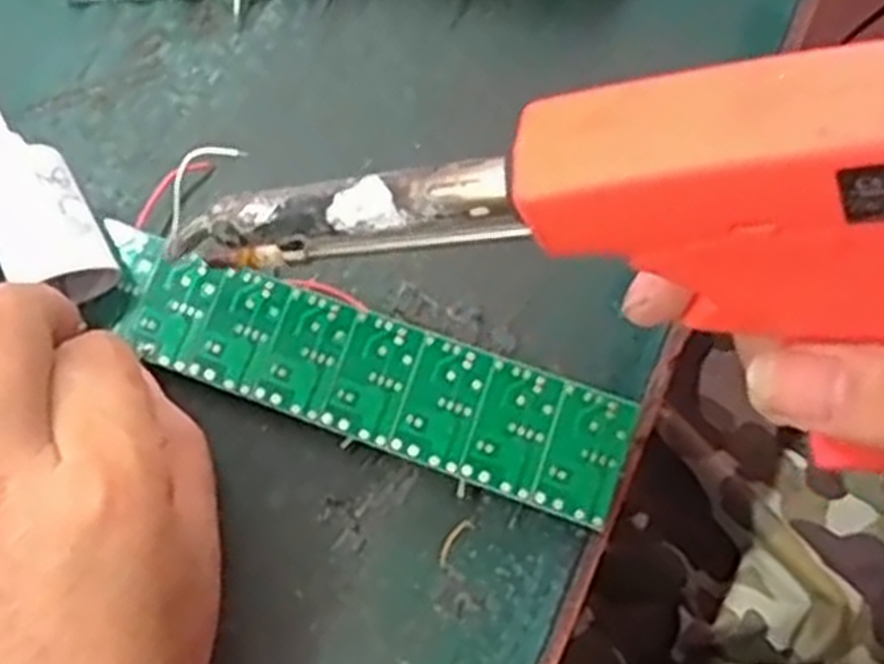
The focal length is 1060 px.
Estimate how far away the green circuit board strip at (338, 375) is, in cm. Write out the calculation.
Edge pixels: (129, 295), (624, 471)
Physical span: about 15.3 cm
Apparent span = sqrt((624 - 129)^2 + (471 - 295)^2) = 525 px
Depth = focal length * physical span / apparent span = 1060 * 15.3 / 525 = 30.9 cm
